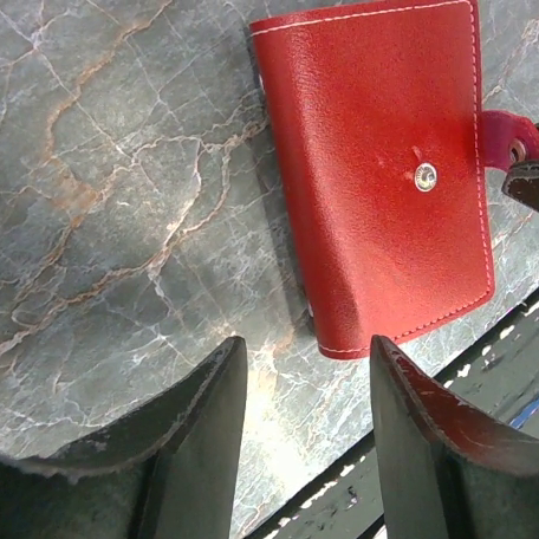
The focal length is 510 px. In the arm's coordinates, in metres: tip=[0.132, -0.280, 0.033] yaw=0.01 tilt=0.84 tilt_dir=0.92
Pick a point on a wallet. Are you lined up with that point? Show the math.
Wallet: at (390, 141)
Where the gripper would land, going straight down: (262, 325)
Offset right in the image ~ 0.032 m
Offset up in the image ~ 0.059 m
Image right, in the arm's axes = (cos(yaw), sin(yaw)) = (cos(0.01), sin(0.01)) = (1.000, 0.010)
Image up, in the arm's axes = (-sin(yaw), cos(yaw)) = (-0.010, 1.000)
Move = offset right * image right + offset up * image up = 0.032 * (1.000, 0.010) + 0.059 * (-0.010, 1.000) = (0.031, 0.059) m
Target = tip + move = (0.132, -0.280) + (0.031, 0.059) = (0.163, -0.221) m
Length of the move = sqrt(0.031**2 + 0.059**2) = 0.067 m
Lined up (within 0.02 m)? 0.067 >= 0.02, so no
